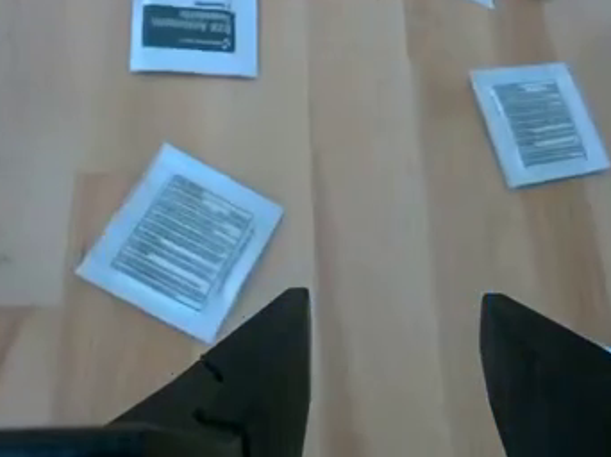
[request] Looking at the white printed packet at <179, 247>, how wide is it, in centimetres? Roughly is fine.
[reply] 5
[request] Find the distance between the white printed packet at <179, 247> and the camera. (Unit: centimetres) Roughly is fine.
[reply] 21
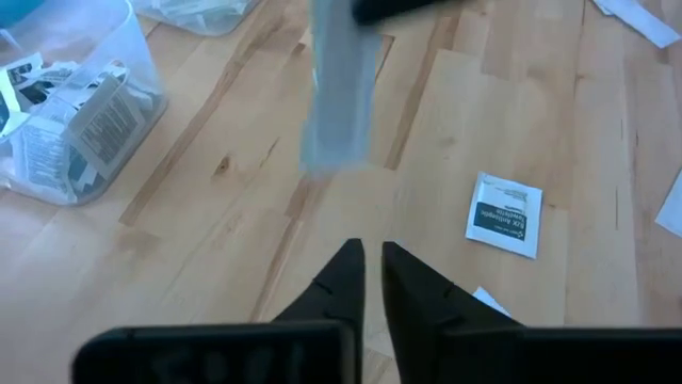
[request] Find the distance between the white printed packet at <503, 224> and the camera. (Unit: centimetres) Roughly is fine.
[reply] 25
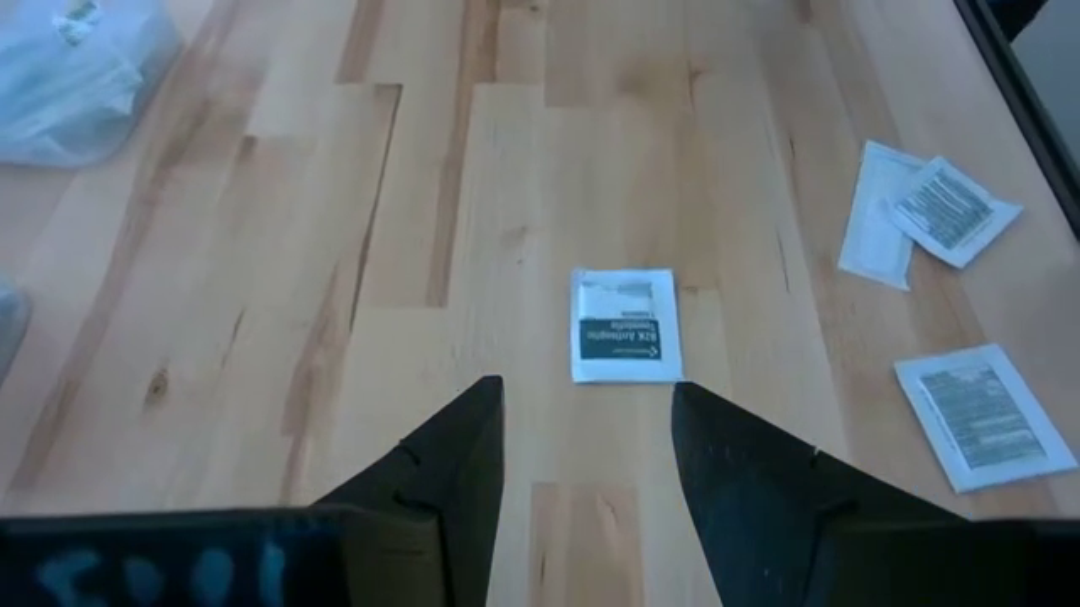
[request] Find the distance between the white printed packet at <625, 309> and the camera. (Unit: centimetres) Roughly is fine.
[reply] 26
